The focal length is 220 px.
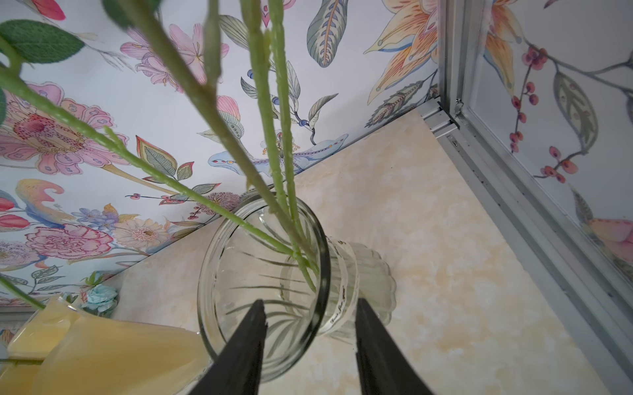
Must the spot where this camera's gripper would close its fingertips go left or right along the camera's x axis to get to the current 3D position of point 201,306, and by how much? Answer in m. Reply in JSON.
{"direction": "left", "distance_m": 0.069}

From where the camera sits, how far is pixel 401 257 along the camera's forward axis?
292 millimetres

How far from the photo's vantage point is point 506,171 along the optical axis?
30.1 cm

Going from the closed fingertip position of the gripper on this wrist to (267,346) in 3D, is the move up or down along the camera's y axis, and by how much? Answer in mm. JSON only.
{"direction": "down", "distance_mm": 33}

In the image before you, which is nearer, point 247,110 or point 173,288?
point 247,110

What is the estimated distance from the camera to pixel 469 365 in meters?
0.23

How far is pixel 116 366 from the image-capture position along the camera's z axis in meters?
0.22

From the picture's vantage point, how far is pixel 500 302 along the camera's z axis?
233 mm

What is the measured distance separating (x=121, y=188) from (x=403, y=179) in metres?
0.45

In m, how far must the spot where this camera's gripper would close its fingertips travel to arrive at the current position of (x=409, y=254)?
0.23

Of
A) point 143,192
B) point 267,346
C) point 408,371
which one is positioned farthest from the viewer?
point 143,192

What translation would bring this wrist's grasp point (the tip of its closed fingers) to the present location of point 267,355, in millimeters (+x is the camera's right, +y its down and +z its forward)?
(-23, 34, 25)

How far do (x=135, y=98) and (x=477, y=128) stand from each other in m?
0.47

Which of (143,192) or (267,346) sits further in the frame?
(143,192)

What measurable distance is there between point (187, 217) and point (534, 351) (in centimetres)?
55.1

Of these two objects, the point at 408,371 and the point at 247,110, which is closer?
the point at 408,371

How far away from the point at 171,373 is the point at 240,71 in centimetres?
35.3

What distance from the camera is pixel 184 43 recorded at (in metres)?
0.23

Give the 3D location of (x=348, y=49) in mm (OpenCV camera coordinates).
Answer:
(50, -163, 275)

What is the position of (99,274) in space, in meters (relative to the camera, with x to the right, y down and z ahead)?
(-0.538, 0.204, 0.568)

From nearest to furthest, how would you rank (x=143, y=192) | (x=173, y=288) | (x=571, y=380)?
1. (x=571, y=380)
2. (x=143, y=192)
3. (x=173, y=288)

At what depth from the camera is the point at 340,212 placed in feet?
1.17

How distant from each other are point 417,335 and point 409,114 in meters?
0.29

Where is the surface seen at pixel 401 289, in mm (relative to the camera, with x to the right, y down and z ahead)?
(116, 118, 279)

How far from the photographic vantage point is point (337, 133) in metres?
0.38

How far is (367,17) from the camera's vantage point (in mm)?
253

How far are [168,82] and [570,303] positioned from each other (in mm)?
478
